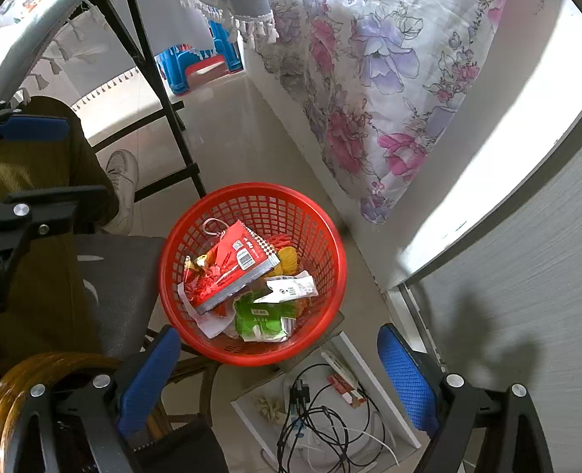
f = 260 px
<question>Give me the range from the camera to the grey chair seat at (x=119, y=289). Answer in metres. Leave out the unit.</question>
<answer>0.255</answer>
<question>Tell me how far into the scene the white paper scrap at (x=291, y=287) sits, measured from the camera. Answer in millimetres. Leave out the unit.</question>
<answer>260</answer>
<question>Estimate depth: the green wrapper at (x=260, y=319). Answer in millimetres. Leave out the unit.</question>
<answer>297</answer>
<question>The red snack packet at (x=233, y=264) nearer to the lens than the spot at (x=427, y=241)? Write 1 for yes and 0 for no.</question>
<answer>1</answer>
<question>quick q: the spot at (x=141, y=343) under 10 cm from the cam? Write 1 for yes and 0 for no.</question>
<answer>0</answer>
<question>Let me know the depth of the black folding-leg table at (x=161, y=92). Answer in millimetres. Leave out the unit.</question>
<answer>553</answer>
